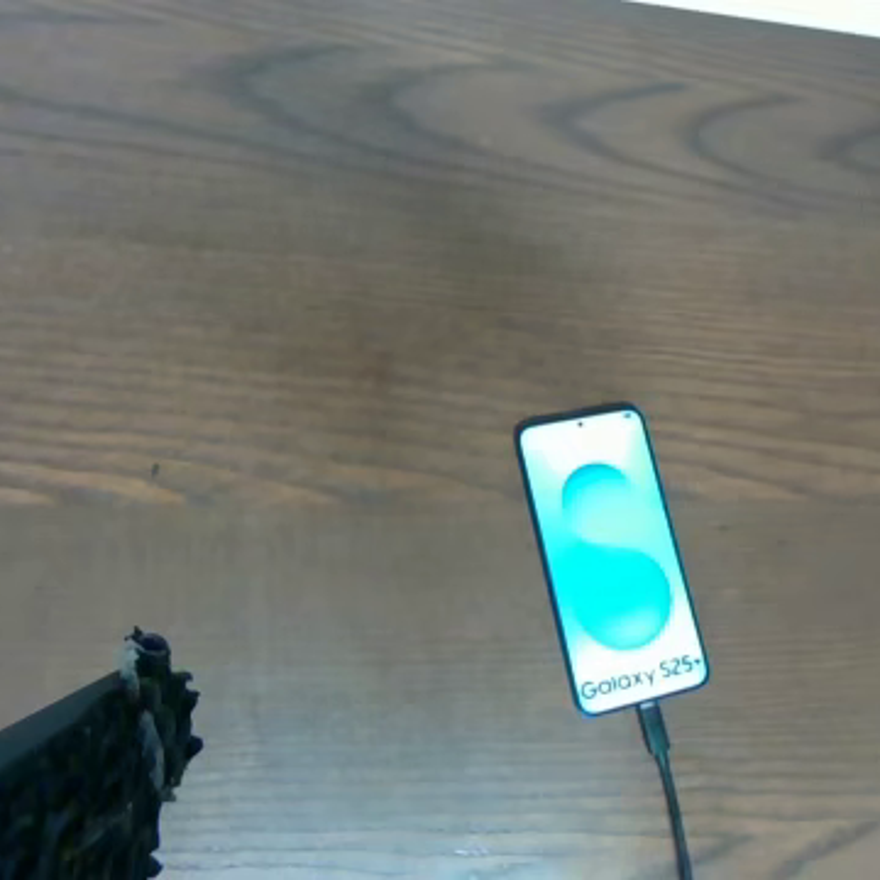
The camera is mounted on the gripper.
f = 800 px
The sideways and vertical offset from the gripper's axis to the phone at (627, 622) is 4.1 cm right and 19.8 cm down.
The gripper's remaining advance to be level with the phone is 26.3 cm.
